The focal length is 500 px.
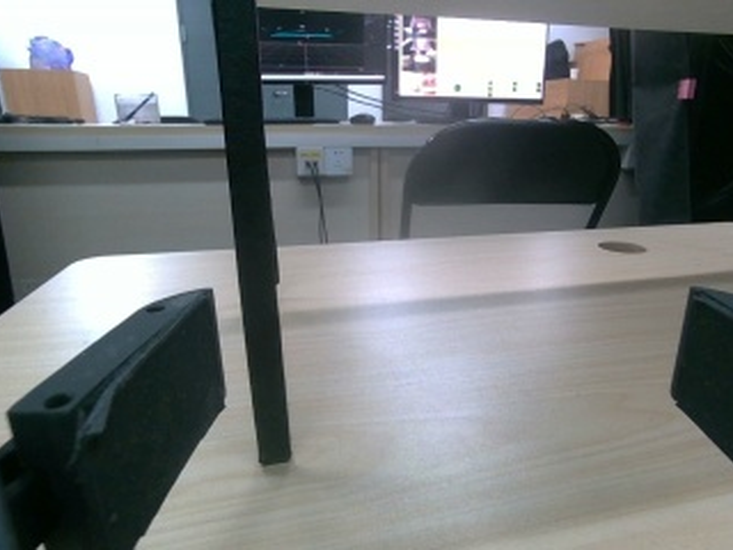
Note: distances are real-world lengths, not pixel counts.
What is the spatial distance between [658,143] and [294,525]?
1.550 metres

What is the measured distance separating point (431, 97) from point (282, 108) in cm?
55.5

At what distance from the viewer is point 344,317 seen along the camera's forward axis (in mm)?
350

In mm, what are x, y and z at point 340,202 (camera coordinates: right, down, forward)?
(-80, -226, 1570)

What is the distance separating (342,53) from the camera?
1778mm

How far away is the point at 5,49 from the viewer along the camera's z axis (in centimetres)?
390.8

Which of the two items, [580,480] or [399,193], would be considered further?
[399,193]

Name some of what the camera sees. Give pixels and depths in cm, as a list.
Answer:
- black stand (257, 230): 17.3 cm

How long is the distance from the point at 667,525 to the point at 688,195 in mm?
1486

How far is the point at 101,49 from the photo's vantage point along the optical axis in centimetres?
398.8

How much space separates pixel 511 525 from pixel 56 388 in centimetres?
15.7

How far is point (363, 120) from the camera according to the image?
160.2 centimetres

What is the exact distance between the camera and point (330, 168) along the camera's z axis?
4.990 ft

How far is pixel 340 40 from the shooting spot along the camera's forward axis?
5.773 feet

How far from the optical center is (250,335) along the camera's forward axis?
0.604 feet

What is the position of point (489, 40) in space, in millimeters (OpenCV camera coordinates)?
(445, -851, 1768)

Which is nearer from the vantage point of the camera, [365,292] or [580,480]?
[580,480]

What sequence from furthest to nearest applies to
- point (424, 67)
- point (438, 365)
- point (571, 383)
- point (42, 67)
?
point (42, 67)
point (424, 67)
point (438, 365)
point (571, 383)
